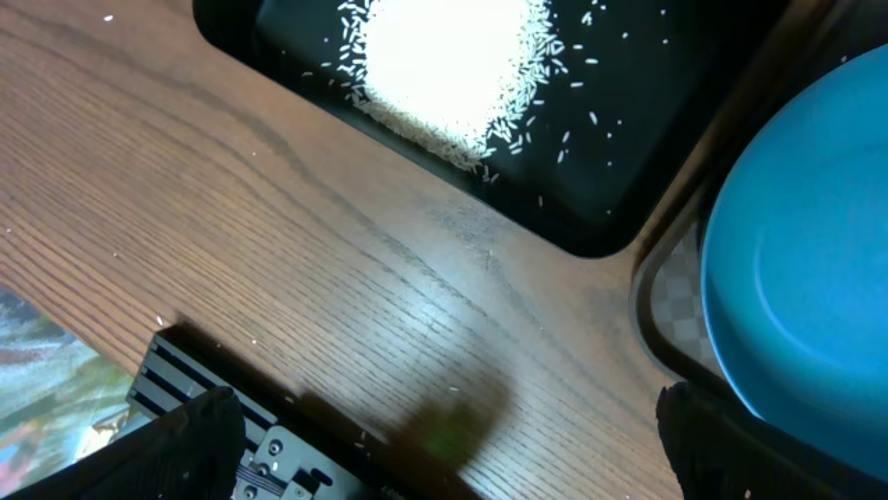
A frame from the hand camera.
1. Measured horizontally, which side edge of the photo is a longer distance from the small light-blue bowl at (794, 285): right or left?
left
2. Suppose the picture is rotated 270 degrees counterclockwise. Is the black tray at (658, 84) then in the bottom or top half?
bottom
